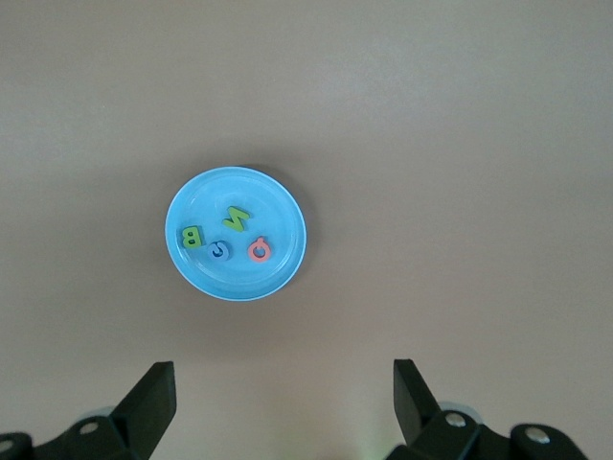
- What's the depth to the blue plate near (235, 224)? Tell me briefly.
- About 0.532 metres from the camera.
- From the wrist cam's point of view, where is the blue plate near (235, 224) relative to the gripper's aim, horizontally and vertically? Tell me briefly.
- Move 0.091 metres left and 0.027 metres up.
